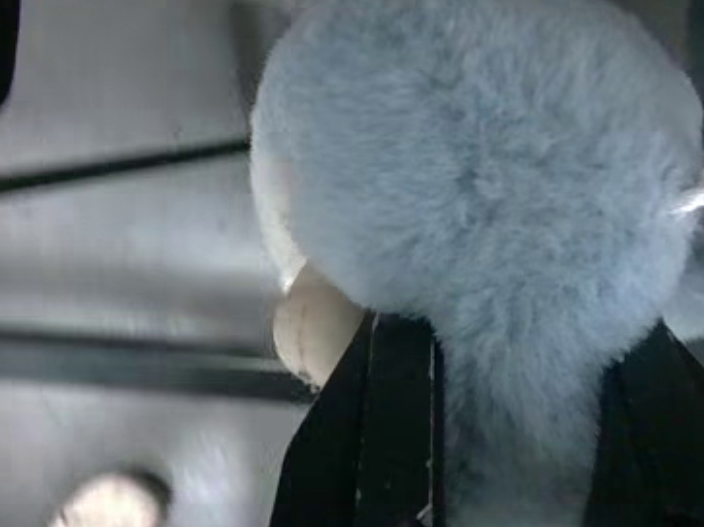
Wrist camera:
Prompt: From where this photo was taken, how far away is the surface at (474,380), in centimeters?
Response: 7.6

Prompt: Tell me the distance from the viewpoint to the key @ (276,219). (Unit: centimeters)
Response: not in view

